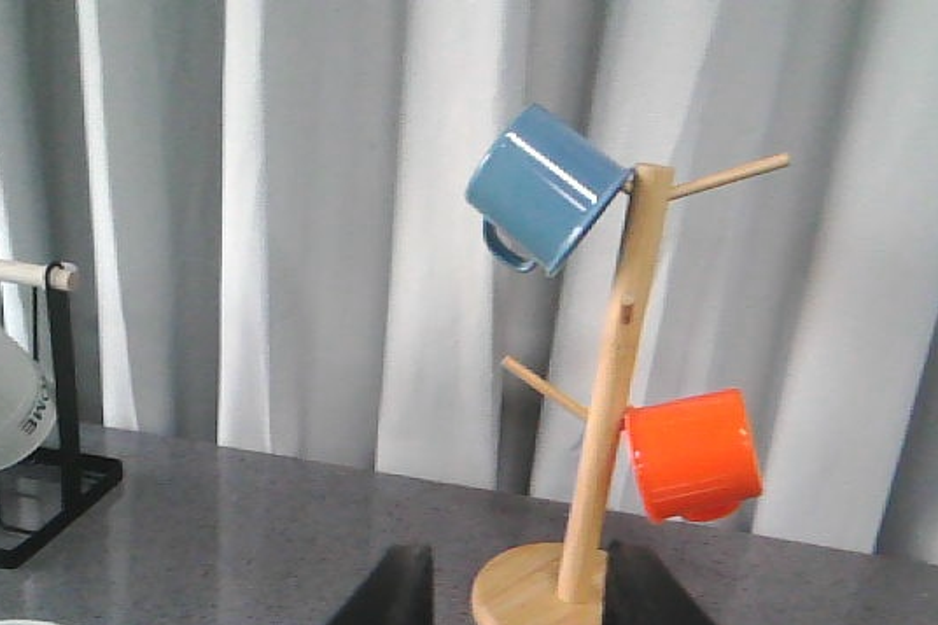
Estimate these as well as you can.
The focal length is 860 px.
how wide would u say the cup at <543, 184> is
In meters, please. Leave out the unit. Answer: 0.069
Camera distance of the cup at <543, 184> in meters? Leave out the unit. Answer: 0.453
